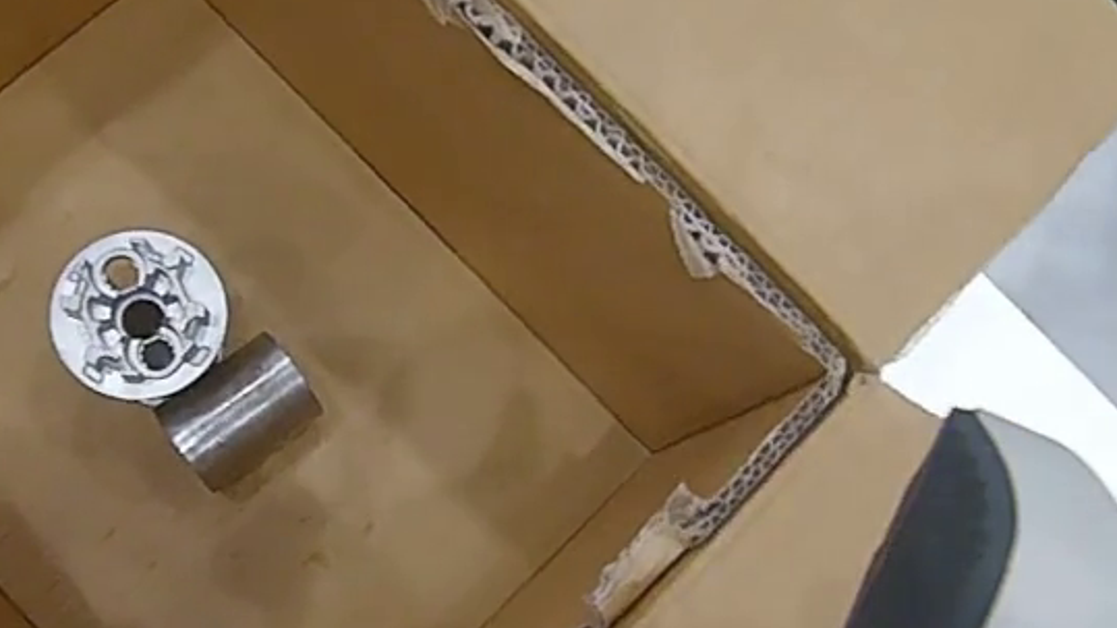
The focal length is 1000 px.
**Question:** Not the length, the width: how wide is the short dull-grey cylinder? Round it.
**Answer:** 5 cm

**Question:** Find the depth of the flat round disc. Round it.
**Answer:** 33 cm

